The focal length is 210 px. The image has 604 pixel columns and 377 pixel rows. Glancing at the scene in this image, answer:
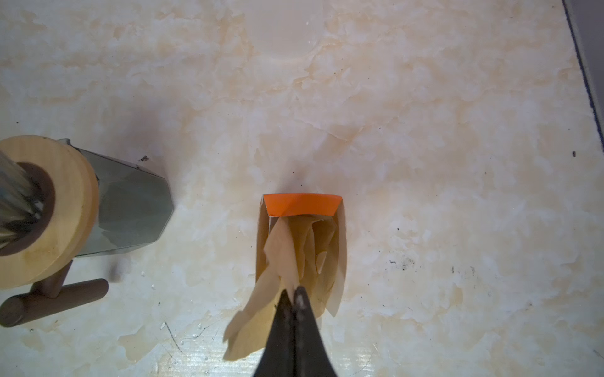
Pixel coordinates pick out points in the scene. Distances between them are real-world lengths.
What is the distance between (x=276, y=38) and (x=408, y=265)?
1.049ft

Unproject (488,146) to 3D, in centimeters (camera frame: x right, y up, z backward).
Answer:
(24.3, 3.8, -26.3)

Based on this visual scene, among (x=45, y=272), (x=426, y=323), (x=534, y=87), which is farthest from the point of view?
(x=534, y=87)

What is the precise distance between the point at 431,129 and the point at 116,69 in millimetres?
423

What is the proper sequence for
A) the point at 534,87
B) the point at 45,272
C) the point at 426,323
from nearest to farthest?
the point at 45,272
the point at 426,323
the point at 534,87

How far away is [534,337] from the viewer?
22.5 cm

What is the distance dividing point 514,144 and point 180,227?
41.9 centimetres

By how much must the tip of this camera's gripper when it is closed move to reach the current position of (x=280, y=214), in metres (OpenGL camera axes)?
(-0.007, 0.029, -0.045)

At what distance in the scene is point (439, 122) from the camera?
0.269 meters

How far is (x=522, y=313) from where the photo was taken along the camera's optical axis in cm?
22.9

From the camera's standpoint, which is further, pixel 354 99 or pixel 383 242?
pixel 354 99

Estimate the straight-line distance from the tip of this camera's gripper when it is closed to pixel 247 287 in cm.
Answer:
16.4

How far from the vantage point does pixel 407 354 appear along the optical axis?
0.733ft

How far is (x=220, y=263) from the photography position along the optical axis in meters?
0.241

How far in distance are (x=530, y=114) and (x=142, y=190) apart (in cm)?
46.7

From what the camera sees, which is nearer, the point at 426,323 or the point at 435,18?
the point at 426,323

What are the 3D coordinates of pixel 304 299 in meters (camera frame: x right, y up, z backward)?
(0.005, -0.045, -0.084)

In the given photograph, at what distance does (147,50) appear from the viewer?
0.957 feet

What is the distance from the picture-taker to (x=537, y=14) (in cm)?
29.7

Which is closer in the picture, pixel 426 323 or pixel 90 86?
pixel 426 323

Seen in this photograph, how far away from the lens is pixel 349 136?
0.876 ft

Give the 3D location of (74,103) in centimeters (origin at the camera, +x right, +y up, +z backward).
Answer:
(-28.8, 9.3, -27.8)

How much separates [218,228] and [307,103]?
182 millimetres

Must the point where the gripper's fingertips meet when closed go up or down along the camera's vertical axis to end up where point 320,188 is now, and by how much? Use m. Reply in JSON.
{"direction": "up", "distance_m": 0.040}

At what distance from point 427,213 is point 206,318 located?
27.4cm

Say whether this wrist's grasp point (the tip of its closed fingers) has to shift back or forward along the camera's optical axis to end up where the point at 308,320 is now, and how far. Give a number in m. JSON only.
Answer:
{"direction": "back", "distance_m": 0.022}

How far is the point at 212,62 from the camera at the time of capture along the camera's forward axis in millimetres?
287
